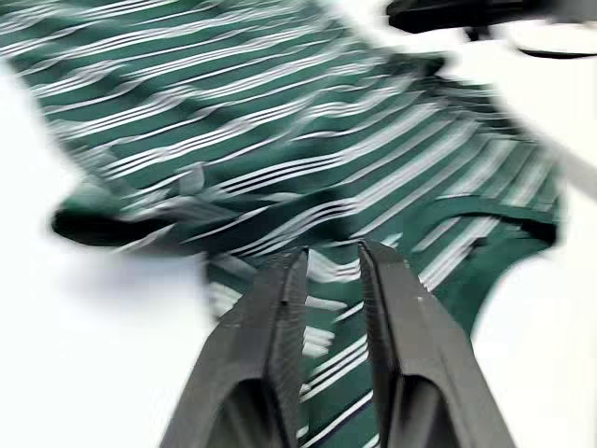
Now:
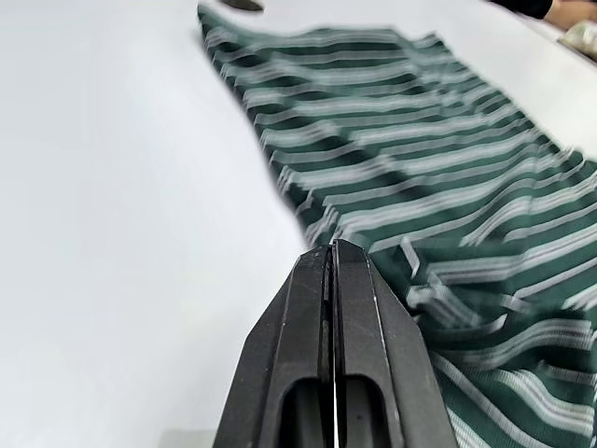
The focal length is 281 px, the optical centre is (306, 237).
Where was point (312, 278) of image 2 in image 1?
on the gripper
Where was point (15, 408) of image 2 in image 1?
out of view
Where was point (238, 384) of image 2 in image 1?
on the gripper
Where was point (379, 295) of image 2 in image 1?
on the gripper
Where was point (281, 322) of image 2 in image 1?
on the gripper
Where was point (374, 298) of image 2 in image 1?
on the gripper
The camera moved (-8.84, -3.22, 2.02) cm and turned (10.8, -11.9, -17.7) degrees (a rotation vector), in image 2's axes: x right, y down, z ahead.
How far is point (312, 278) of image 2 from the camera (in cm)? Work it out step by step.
Same point in image 1: it moves with the camera, so can't triangulate
Estimated depth: about 7.4 cm
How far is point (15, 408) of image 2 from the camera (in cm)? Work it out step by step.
Same point in image 1: out of view, so can't triangulate
Estimated depth: about 10.1 cm
